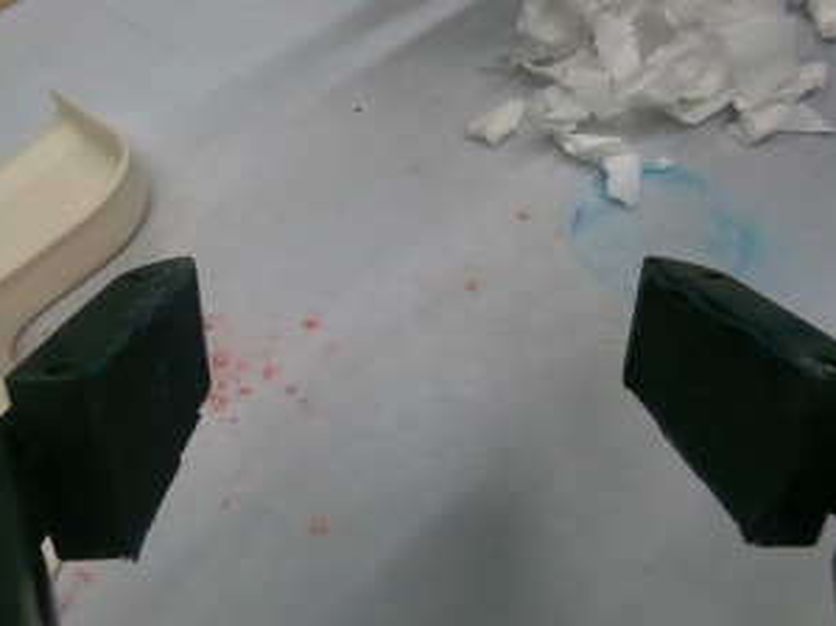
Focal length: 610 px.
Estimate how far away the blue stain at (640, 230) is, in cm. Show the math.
Real size ≈ 4.3 cm
Opposite edges: (577, 243), (739, 210)
Size in the image = √((739 - 577)² + (243 - 210)²) = 165 px
Depth = focal length × real size / size in the image = 610 × 4.3 / 165 = 15.9 cm
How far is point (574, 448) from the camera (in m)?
0.134
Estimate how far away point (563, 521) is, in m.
0.126
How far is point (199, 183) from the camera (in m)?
0.219
